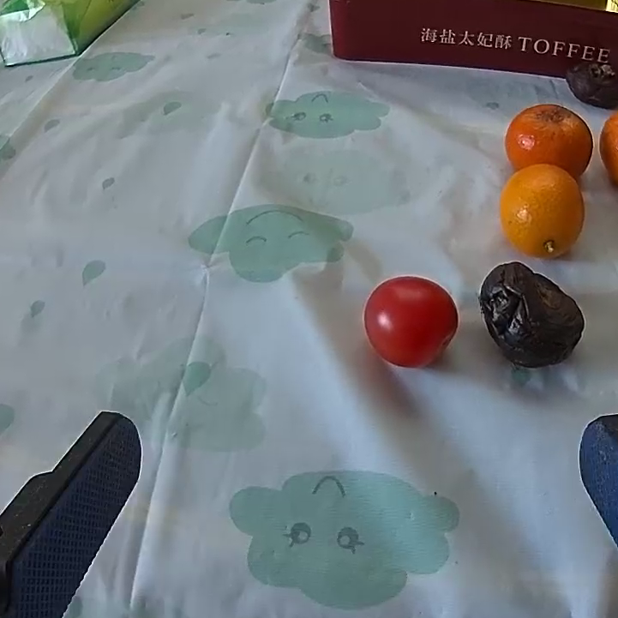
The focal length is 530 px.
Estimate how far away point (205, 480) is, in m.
0.15
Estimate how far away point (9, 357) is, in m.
0.18
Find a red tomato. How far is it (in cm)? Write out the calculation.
Pixel: (411, 315)
Edges: (364, 321), (458, 321)
Apparent size = 458 - 364 = 94 px
True size: about 3.1 cm
Depth = focal length * true size / apparent size = 530 * 3.1 / 94 = 17.5 cm
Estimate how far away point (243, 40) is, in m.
0.35
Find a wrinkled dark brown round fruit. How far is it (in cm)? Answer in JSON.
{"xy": [535, 323], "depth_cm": 15.9}
